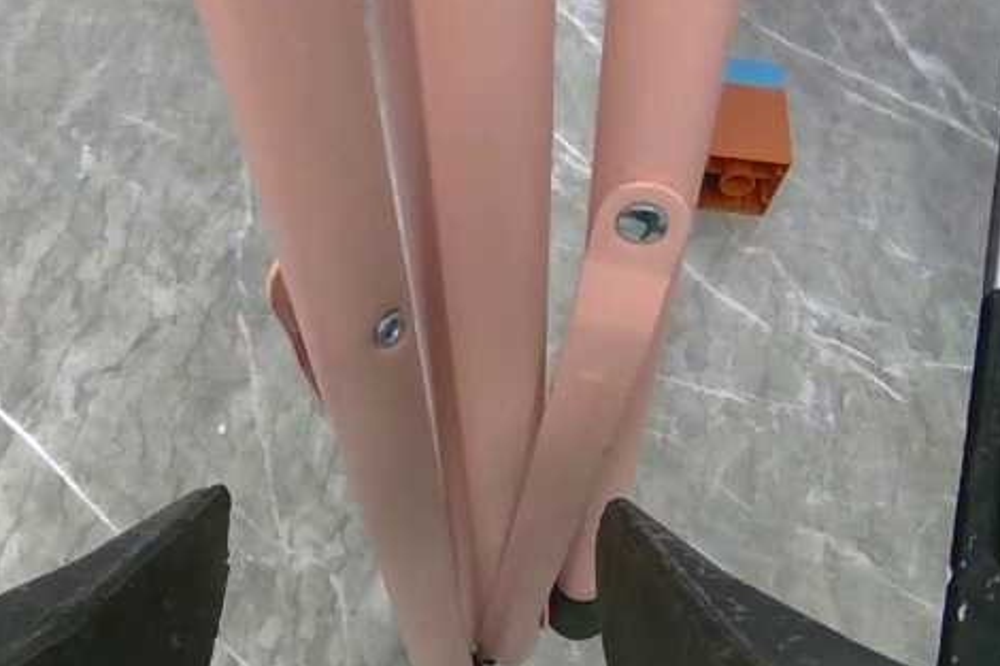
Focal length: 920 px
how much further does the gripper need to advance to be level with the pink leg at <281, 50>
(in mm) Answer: 6
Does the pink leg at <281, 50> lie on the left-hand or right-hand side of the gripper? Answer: left
